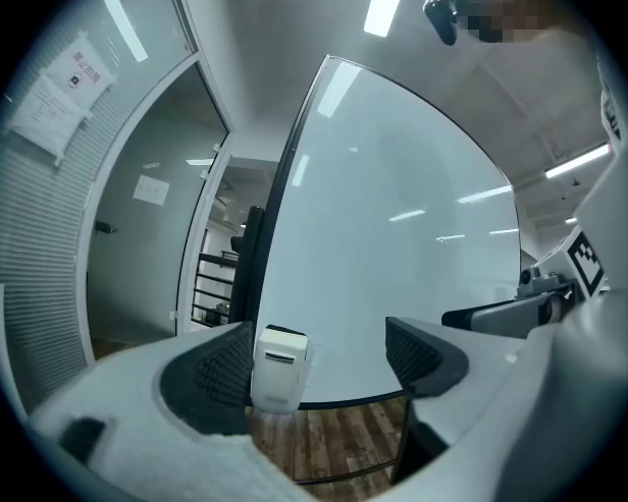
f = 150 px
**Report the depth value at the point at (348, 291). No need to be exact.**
24cm.

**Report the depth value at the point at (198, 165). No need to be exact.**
112cm.

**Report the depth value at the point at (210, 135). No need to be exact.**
112cm.

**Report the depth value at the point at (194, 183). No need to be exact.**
115cm.

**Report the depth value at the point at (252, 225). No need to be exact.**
21cm.

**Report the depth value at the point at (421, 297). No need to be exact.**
26cm.

